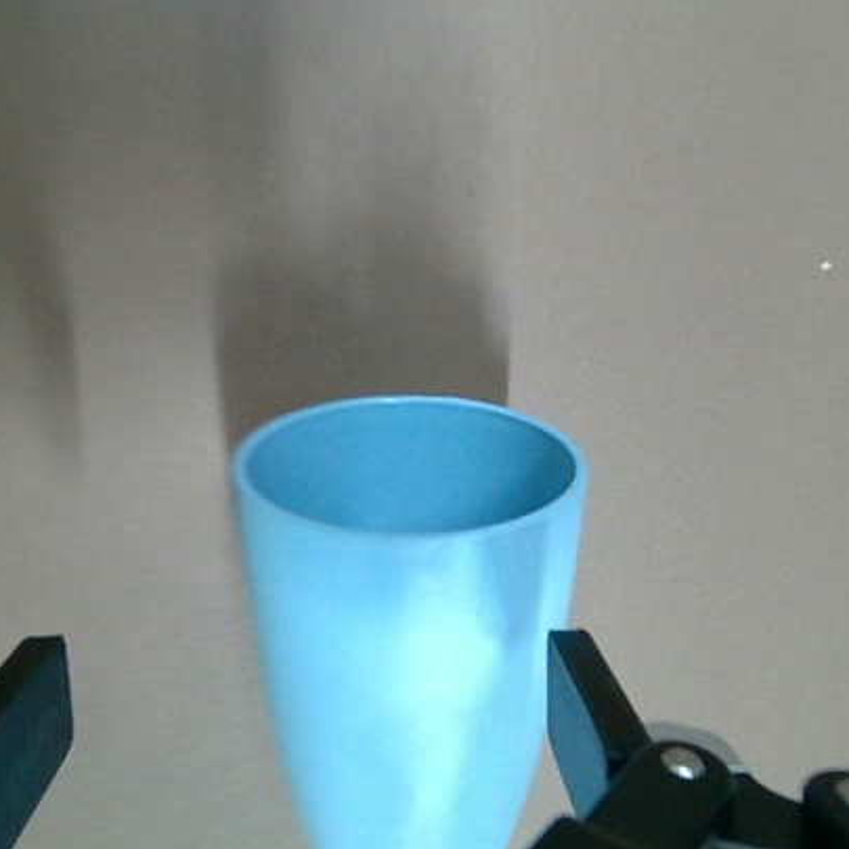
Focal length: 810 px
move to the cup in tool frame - 1.5 cm to the right; 0.8 cm up; 0.9 cm back
